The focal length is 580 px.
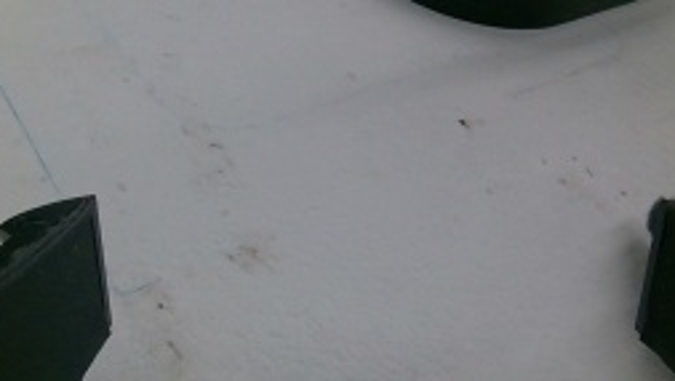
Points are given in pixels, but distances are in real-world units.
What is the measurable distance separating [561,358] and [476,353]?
0.095 ft

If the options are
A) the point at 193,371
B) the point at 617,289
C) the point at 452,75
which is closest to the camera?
the point at 193,371

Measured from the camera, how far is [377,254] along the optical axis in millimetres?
208

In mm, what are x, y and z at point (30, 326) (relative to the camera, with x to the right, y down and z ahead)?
(-37, 16, 68)

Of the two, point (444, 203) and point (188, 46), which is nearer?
point (444, 203)

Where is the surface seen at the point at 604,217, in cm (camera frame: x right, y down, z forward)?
(11.0, 1.1, 24.4)

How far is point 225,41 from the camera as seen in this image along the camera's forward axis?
0.288 metres

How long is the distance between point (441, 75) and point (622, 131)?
93mm

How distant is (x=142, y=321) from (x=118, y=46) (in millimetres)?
152

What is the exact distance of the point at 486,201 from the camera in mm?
238

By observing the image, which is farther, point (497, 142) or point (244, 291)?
point (497, 142)

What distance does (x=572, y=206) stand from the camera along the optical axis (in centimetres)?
24.5

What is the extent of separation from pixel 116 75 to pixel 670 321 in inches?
9.13

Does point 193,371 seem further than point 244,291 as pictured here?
No

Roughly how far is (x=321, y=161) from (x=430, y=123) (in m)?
0.061

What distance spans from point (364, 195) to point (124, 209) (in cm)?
9.0

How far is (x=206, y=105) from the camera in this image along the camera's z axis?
0.250m

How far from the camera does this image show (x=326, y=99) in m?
0.268

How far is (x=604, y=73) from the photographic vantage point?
0.331m

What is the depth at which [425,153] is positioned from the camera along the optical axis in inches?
9.98

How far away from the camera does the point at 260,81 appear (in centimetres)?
26.9

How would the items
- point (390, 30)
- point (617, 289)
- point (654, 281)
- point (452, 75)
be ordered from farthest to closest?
point (390, 30) > point (452, 75) > point (617, 289) > point (654, 281)

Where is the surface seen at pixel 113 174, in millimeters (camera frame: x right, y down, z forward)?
(-83, -6, 212)
